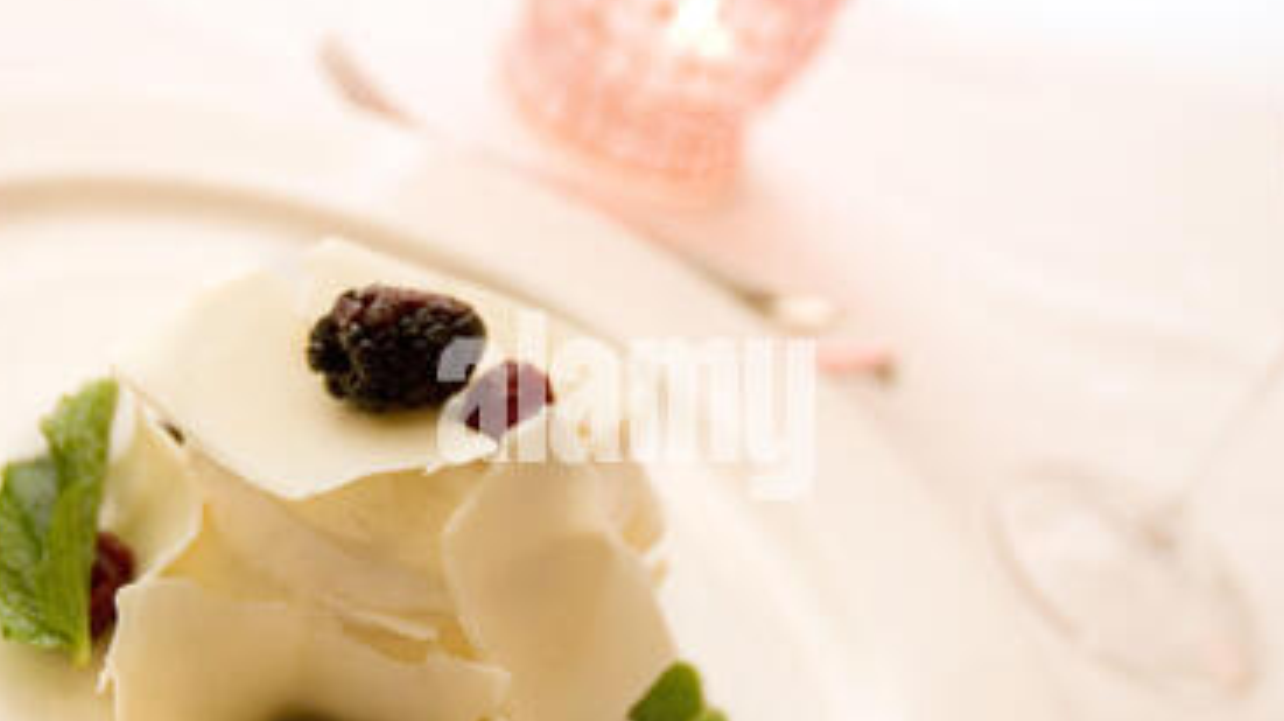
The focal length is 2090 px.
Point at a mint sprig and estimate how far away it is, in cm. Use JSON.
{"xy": [50, 530], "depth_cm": 32.4}
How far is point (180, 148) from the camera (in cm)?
40.4
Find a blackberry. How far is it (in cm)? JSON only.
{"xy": [393, 348], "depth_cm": 30.9}
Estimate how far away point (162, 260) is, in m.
0.389
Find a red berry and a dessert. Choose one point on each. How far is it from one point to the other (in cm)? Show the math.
Red berry: pixel (106, 579), depth ≈ 32.5 cm
Dessert: pixel (362, 565), depth ≈ 32.6 cm
Offset in the image plane ≈ 4.0 cm
Depth offset = 32.6 - 32.5 = 0.1 cm
Total distance = sqrt(offset in the image plane^2 + depth offset^2) = sqrt(4.0^2 + 0.1^2) = 4.0 cm
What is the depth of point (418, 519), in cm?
32.2
